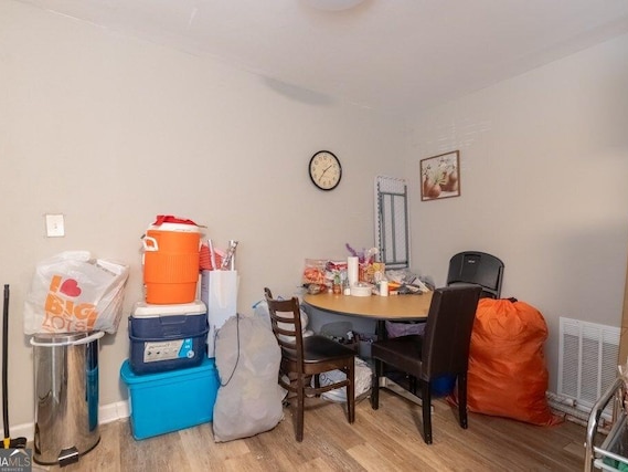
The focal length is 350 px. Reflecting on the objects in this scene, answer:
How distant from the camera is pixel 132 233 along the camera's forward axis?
7.23ft

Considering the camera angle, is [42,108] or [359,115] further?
[359,115]

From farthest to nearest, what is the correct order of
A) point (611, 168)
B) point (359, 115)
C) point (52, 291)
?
point (359, 115) → point (611, 168) → point (52, 291)

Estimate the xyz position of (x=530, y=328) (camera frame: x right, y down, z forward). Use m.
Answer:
(1.32, 0.57, 2.11)

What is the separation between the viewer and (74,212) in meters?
2.04

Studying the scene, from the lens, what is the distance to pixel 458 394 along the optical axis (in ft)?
6.84

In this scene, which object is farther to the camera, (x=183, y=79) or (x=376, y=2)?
(x=183, y=79)

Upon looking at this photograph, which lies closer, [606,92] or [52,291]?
[52,291]

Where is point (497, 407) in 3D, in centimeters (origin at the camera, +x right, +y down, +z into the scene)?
(113, 106, 214)

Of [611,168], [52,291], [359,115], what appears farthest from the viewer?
[359,115]

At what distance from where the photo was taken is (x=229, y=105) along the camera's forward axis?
2538mm

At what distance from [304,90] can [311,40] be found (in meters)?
0.70

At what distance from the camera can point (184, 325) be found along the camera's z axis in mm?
2023

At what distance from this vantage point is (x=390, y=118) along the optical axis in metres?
3.43

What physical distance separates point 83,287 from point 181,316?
1.70ft

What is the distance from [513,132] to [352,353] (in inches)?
79.2

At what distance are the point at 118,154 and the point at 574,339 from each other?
3154mm

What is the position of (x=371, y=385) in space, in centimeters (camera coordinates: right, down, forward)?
(41, 106, 247)

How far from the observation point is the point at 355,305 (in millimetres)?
2261

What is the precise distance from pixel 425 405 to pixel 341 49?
2235 mm

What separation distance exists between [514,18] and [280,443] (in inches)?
107

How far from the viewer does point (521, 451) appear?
1864 mm

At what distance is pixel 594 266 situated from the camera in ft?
7.21
